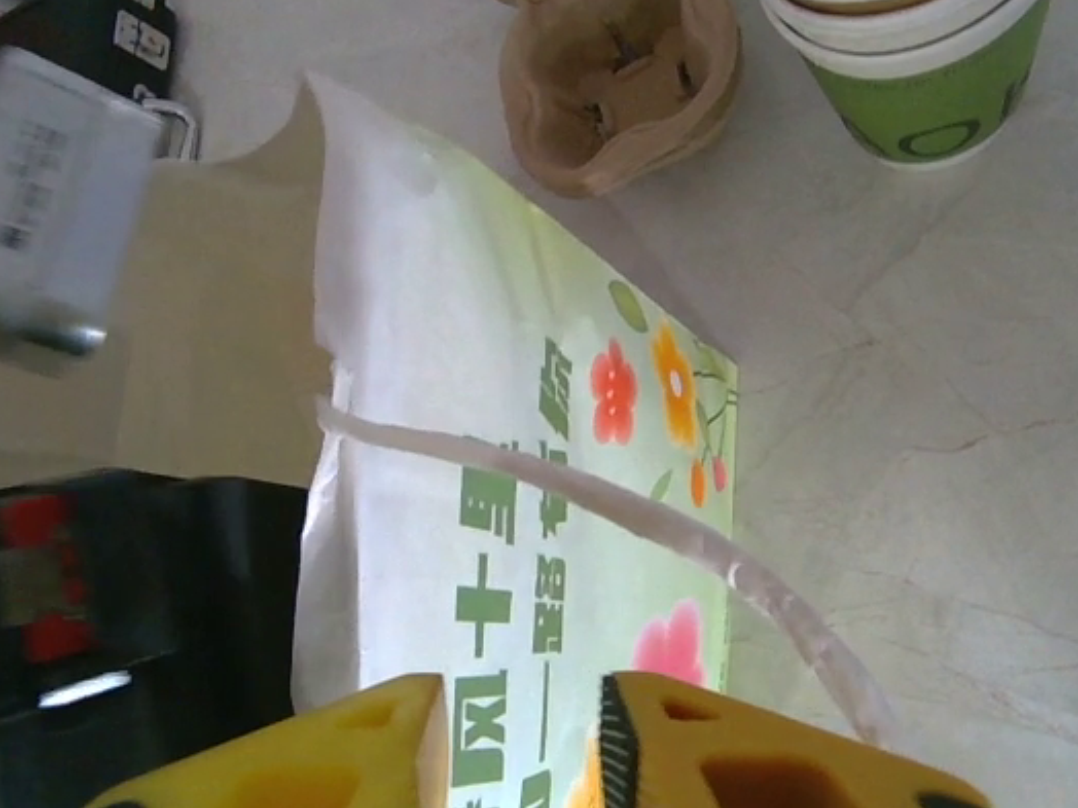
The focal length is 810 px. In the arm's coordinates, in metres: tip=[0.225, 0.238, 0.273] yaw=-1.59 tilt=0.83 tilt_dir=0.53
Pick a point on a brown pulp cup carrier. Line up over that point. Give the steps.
Brown pulp cup carrier: at (605, 21)
Going straight down, the gripper lands at: (861, 629)
Error right in the image ≈ -0.076 m
Error up in the image ≈ 0.271 m
Image right, in the arm's axes = (cos(yaw), sin(yaw)) = (cos(-1.59), sin(-1.59)) = (-0.019, -1.000)
Image up, in the arm's axes = (-sin(yaw), cos(yaw)) = (1.000, -0.019)
Move = error right × image right + error up × image up = -0.076 × (-0.019, -1.000) + 0.271 × (1.000, -0.019) = (0.272, 0.071) m
Target = tip + move = (0.225, 0.238) + (0.272, 0.071) = (0.497, 0.309) m
Length of the move = √(0.272² + 0.071²) = 0.281 m
Lined up already (within 0.02 m)? 0.281 ≥ 0.02, so no
